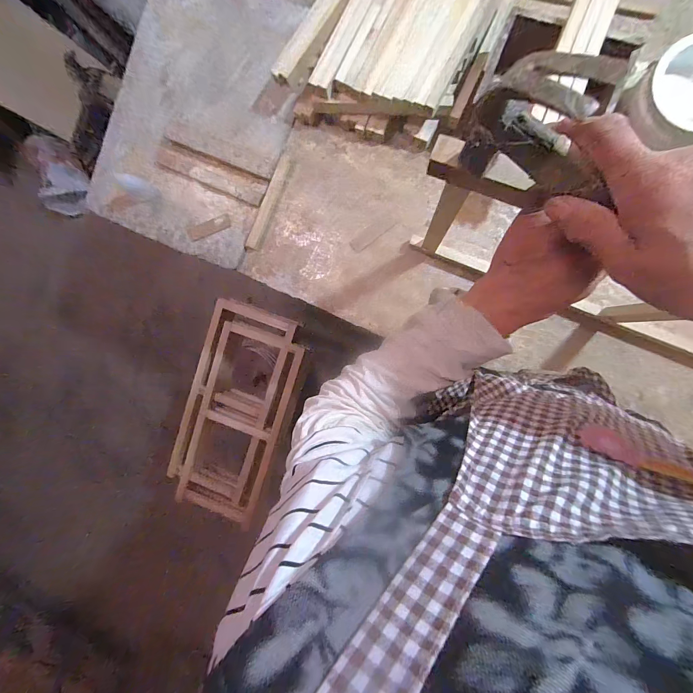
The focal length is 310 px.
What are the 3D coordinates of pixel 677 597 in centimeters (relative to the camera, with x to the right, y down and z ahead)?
(15.4, 11.7, 14.4)

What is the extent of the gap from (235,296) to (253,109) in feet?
1.92

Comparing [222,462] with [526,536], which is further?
[222,462]

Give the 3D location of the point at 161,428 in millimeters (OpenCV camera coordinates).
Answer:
(-823, 364, 1371)

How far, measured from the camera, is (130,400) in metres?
1.27

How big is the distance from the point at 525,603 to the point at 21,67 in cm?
194.8

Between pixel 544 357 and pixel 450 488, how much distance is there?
1.437ft

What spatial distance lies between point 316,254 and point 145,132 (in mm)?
406

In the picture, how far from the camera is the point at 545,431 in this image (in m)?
0.24

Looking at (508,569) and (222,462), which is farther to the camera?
(222,462)

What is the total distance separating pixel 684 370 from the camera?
1.637 feet

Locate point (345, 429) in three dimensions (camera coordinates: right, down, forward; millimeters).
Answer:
(-1, 82, 302)

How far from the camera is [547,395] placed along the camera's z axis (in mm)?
301

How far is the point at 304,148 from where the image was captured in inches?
22.23

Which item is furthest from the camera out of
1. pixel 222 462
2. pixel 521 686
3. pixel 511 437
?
pixel 222 462

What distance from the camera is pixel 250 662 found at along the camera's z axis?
0.14 metres

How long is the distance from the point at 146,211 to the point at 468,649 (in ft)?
2.54

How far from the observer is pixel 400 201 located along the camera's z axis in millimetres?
543

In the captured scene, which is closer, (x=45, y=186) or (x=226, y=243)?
(x=226, y=243)

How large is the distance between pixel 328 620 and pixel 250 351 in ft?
3.40

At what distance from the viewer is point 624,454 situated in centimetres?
23.0

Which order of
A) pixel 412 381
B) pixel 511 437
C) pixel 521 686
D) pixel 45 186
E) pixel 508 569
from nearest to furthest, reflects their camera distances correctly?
pixel 521 686
pixel 508 569
pixel 511 437
pixel 412 381
pixel 45 186

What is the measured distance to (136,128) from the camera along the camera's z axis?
591 mm
